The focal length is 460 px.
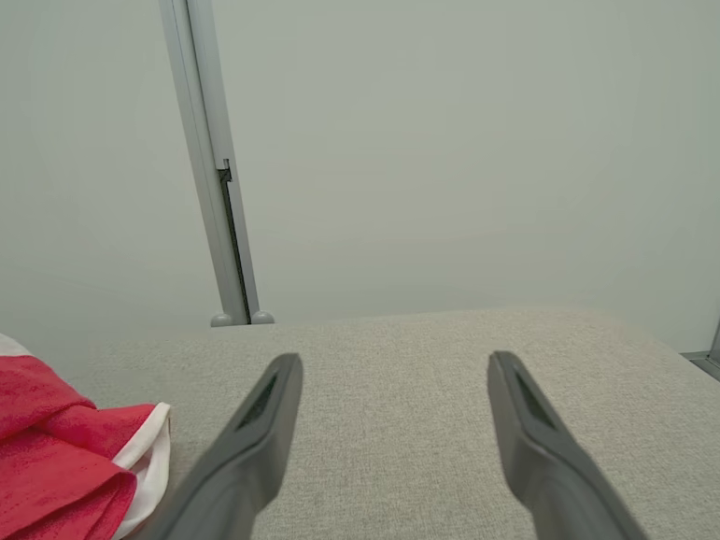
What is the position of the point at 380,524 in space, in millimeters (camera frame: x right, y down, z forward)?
(11, 135, 240)

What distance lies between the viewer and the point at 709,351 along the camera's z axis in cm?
95.6

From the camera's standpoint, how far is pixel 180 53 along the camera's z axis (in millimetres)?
690

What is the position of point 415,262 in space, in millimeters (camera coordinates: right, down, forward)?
(99, -12, 833)

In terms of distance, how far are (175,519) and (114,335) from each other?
887 millimetres

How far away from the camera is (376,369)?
0.39 m

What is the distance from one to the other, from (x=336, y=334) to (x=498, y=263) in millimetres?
474

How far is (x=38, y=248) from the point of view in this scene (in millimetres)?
780

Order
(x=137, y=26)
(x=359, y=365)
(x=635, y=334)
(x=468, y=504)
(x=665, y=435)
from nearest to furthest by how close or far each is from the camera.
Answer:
1. (x=468, y=504)
2. (x=665, y=435)
3. (x=359, y=365)
4. (x=635, y=334)
5. (x=137, y=26)

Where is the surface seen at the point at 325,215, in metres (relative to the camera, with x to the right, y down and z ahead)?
(-0.058, -0.090, 0.793)

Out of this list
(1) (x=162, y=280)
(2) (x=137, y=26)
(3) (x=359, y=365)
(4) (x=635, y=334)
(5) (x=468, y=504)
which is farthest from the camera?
(1) (x=162, y=280)

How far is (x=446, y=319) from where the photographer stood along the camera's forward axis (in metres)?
0.50

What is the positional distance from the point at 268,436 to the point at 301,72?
2.337 feet

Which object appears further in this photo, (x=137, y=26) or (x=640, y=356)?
(x=137, y=26)

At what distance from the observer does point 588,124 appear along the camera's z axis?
30.07 inches

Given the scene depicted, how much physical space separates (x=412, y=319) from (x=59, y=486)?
1.161 feet

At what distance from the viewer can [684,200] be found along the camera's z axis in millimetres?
822

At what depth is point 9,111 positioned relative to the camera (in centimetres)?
70.3

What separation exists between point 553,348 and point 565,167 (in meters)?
0.47

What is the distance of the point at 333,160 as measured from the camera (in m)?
0.76

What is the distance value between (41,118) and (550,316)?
76.5cm

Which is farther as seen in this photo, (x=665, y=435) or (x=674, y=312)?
(x=674, y=312)

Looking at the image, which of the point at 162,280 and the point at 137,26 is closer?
the point at 137,26
